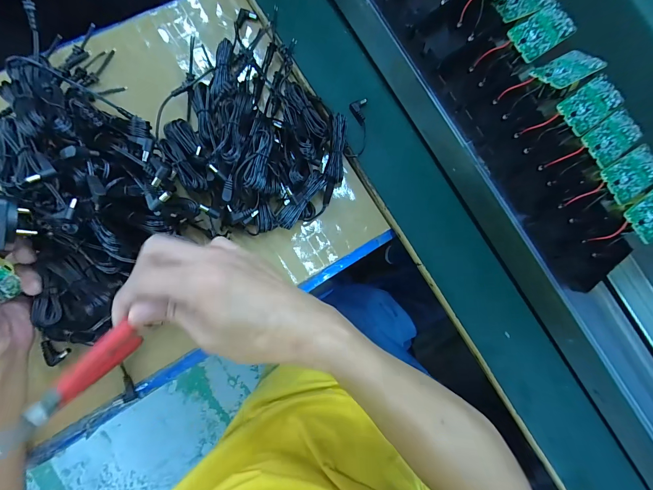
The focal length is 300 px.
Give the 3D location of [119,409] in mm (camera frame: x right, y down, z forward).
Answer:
(-223, 177, 320)

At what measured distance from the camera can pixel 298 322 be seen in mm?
197

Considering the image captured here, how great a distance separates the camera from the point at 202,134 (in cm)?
33.6

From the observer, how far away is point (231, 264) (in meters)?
0.202

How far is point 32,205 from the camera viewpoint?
0.263 metres

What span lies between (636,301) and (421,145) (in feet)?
0.915

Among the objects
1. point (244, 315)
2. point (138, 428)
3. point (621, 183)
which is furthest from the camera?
point (138, 428)

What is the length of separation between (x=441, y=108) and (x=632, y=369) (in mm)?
334

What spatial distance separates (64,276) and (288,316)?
24.8 cm

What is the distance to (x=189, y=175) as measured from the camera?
0.311 meters

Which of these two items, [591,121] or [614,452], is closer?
[591,121]

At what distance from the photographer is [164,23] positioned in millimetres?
358

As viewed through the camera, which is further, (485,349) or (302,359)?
(485,349)

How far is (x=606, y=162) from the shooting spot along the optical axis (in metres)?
0.285

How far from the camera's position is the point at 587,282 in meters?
0.291

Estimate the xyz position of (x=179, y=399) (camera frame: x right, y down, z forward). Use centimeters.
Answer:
(-47.7, 50.1, 96.5)

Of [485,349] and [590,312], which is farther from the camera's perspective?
[485,349]

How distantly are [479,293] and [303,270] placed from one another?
0.217m

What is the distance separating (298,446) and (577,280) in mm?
338

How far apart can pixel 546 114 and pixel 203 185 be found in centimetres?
35.3

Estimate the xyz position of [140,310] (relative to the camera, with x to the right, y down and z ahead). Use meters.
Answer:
(-0.128, 0.045, 0.205)

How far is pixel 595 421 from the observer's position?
0.362 m

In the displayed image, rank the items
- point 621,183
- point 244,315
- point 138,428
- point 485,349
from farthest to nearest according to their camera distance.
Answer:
point 138,428 > point 485,349 > point 621,183 > point 244,315
